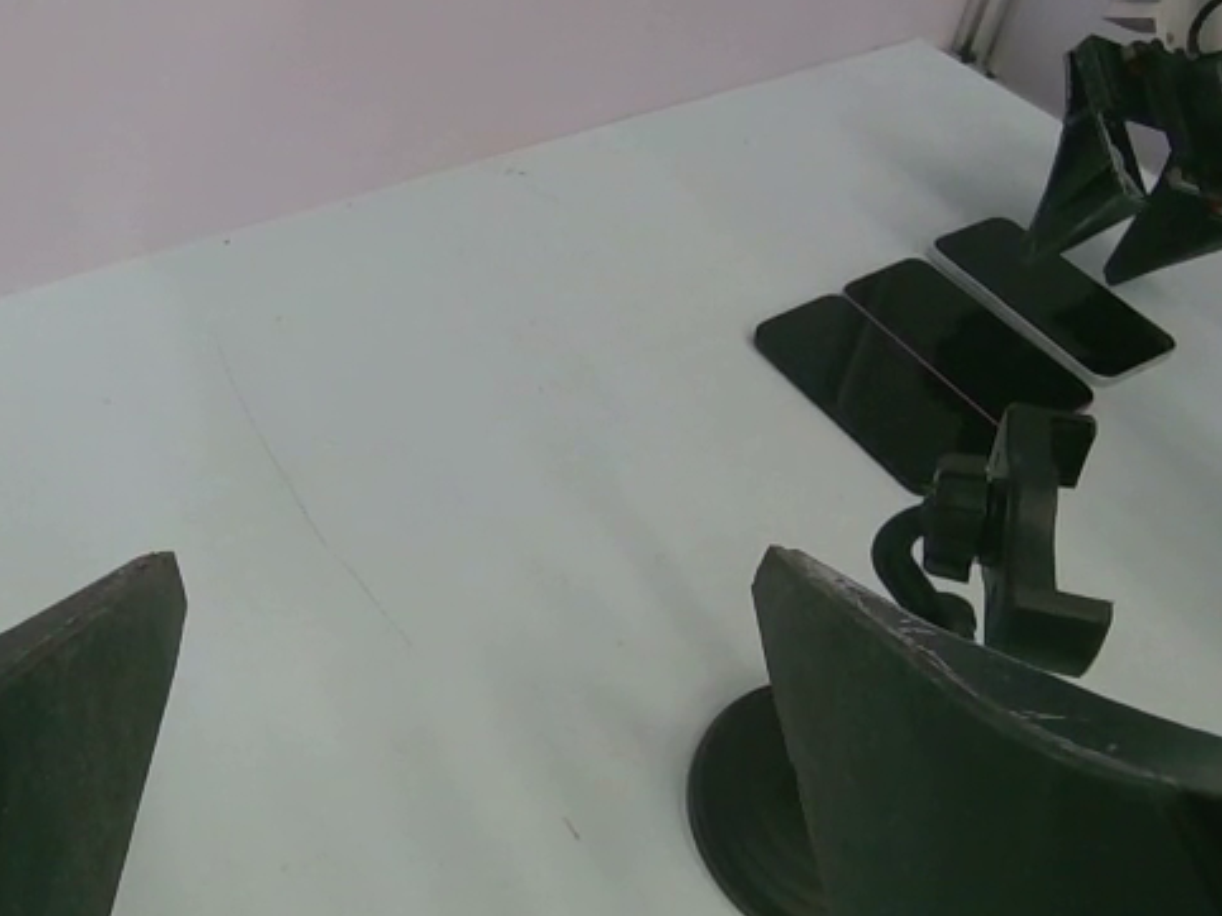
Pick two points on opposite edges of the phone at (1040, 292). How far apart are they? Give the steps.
True span ≈ 14.4 cm
Edges: (959, 232), (1142, 367)
Span in pixels = √((1142 − 959)² + (367 − 232)²) = 227 px
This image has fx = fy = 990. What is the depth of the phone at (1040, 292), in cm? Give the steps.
Distance from the camera = focal length × true span / span in pixels = 990 × 14.4 / 227 = 62.8 cm
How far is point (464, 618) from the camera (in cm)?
47.7
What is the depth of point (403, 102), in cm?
67.4
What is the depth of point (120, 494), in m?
0.53
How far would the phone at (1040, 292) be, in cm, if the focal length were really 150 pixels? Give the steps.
Distance from the camera = focal length × true span / span in pixels = 150 × 14.4 / 227 = 9.5 cm
